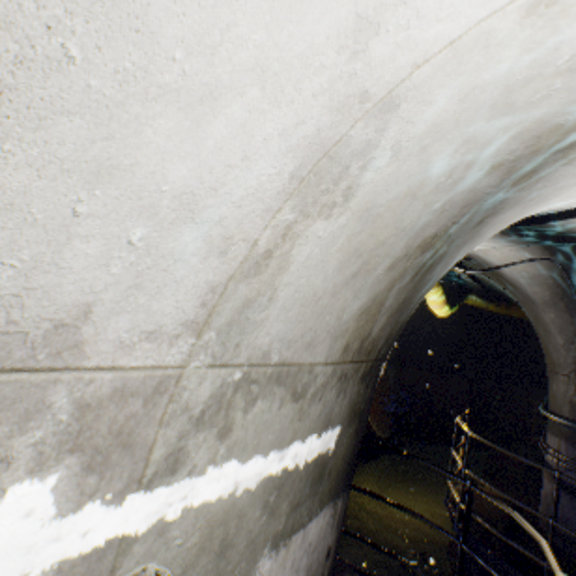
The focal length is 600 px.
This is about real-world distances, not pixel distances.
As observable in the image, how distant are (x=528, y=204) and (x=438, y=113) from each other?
7.31 feet

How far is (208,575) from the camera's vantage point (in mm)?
2509

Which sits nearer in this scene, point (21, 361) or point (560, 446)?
point (21, 361)

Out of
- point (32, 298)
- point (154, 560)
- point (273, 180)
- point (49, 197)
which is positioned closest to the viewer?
point (49, 197)

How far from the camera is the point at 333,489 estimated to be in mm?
3912

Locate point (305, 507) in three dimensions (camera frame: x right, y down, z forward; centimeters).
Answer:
(11, 115, 341)

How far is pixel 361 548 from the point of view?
394 inches

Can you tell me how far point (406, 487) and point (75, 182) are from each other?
46.4 ft

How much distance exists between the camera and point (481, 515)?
9284 mm

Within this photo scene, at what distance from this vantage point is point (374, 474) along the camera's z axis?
14.2 m

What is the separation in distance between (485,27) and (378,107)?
1.30 ft

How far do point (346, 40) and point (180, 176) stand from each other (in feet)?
1.74

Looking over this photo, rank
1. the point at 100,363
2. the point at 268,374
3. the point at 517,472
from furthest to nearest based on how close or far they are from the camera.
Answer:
the point at 517,472
the point at 268,374
the point at 100,363

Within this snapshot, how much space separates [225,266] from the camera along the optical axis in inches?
71.5

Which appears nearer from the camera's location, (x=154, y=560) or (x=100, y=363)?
(x=100, y=363)

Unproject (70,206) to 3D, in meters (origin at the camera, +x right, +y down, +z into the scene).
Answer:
(-0.43, -0.17, 1.23)

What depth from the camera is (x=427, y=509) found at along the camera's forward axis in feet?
41.7

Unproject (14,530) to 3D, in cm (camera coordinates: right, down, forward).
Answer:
(-63, 54, 154)

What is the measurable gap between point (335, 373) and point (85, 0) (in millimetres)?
2507

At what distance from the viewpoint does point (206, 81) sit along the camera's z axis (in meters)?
1.25

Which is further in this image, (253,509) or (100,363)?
(253,509)

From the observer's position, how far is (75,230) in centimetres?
128

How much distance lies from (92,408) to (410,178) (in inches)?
56.4
